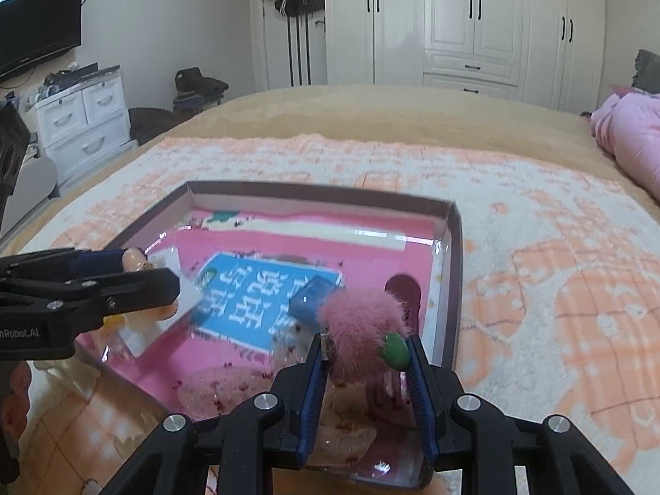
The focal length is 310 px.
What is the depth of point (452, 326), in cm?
16.0
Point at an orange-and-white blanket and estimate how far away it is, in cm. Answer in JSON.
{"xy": [594, 299], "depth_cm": 20.5}
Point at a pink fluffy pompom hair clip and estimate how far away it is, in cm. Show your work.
Location: (362, 327)
Edge pixels: (356, 288), (374, 378)
Span in pixels = √((374 - 356)² + (378 - 288)²) = 92 px
Physical span ≈ 3.2 cm
Depth = focal length · physical span / span in pixels = 310 · 3.2 / 92 = 10.8 cm
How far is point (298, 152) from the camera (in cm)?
45.1
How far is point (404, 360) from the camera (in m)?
0.099
